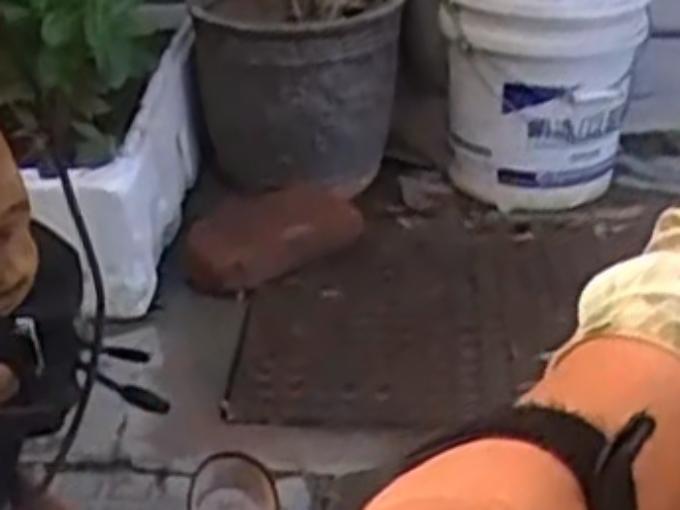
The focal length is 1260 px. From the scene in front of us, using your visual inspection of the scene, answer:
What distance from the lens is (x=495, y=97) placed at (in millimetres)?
1600

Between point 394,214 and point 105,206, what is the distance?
45.5 cm

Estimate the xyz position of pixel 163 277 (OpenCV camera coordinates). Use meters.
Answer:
(-0.216, 0.028, 1.537)

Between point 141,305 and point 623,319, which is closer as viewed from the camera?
point 623,319

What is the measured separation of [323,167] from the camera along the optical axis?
5.436 feet

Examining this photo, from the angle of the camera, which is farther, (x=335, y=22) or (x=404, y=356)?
(x=335, y=22)

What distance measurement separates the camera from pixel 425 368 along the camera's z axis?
1334 mm

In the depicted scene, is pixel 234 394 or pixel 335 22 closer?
pixel 234 394

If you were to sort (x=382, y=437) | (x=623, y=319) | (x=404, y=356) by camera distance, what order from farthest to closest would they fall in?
(x=404, y=356), (x=382, y=437), (x=623, y=319)

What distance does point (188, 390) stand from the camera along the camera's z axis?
1365mm

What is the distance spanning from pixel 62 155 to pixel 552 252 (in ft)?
1.946

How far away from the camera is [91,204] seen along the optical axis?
1.342 meters

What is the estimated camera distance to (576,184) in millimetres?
1670

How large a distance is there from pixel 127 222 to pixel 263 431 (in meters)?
0.315

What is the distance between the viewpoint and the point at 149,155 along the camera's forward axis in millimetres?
1495

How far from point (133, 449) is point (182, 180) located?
1.683 feet

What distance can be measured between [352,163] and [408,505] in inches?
55.24

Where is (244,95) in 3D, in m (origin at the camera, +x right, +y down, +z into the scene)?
(-0.116, -0.193, 1.525)

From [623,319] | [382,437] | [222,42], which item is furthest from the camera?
[222,42]

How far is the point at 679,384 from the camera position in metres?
0.348

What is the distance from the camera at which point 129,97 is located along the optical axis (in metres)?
1.474

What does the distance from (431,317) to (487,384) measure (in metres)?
0.151

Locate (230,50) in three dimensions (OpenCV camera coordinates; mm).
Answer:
(-130, -243, 1498)
